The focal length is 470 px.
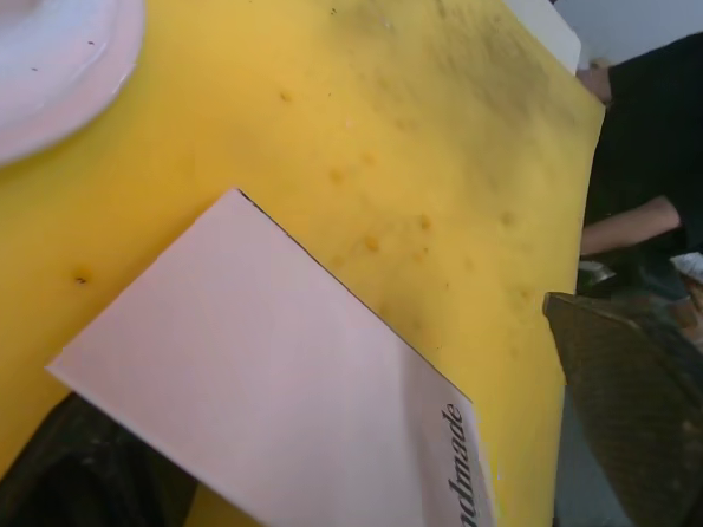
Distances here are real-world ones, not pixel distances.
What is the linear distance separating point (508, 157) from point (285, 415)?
0.561 ft

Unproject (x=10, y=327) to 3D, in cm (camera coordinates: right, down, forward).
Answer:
(-5.3, 1.0, 7.2)

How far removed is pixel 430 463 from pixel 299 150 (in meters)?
0.084

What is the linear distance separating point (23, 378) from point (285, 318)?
42 mm

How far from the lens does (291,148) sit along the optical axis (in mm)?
125

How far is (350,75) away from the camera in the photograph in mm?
153

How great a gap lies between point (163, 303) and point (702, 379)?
77 mm

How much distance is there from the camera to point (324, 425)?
0.249ft

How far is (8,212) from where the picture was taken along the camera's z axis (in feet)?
0.254

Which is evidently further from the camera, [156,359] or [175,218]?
[175,218]

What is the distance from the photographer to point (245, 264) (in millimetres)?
88

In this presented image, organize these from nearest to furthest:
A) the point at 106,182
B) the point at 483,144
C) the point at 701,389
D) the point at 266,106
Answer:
the point at 701,389, the point at 106,182, the point at 266,106, the point at 483,144

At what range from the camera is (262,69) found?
128mm

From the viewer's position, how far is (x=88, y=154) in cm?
8.8

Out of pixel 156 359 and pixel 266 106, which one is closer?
pixel 156 359

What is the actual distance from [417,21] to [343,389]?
0.172 metres

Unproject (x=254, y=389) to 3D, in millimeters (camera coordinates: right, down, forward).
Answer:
(-14, 19, 69)

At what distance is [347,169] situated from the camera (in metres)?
0.137

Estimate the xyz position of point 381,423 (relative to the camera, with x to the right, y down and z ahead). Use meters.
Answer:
(0.006, 0.030, 0.088)

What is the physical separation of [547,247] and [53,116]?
18.3 centimetres

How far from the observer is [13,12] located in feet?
0.245

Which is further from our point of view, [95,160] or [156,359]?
[95,160]

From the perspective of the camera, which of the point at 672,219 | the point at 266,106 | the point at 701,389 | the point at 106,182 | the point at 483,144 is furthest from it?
the point at 672,219
